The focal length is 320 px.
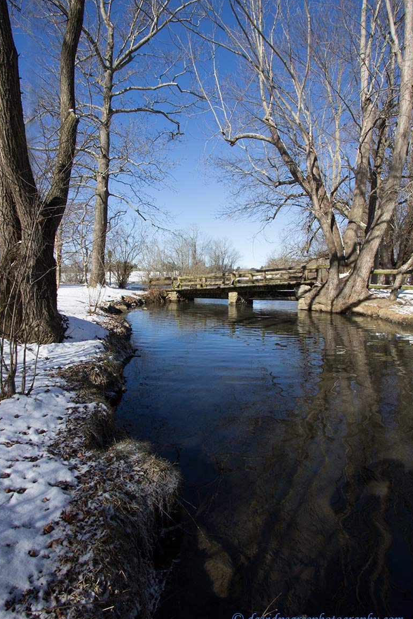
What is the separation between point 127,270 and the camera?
26.0 metres

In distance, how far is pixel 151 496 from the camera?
2254mm

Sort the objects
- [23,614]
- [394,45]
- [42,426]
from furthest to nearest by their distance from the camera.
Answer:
[394,45] > [42,426] > [23,614]

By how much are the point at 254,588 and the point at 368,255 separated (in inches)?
582

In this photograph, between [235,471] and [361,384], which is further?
[361,384]

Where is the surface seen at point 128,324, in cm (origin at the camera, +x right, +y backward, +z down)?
(-269, -1103, 52)

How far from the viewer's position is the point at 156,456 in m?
3.01

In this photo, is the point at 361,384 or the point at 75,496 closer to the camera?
the point at 75,496

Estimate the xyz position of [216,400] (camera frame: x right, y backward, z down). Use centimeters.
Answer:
(15, -474, 135)

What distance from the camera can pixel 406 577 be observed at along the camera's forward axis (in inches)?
77.7

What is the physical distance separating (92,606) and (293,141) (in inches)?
628

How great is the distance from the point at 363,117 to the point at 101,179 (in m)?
12.4

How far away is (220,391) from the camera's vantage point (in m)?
5.11

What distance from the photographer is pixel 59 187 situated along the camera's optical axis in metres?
4.91

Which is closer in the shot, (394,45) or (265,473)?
(265,473)

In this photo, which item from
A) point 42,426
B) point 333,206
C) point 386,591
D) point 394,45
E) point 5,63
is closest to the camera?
point 386,591

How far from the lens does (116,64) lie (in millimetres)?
14094

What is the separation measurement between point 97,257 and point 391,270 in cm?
1346

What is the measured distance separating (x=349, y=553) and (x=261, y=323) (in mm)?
11468

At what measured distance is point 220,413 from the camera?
4294 millimetres

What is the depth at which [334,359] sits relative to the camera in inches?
281

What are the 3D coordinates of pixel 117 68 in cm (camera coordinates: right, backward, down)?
(-389, -1414, -1054)

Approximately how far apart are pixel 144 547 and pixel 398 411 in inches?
147
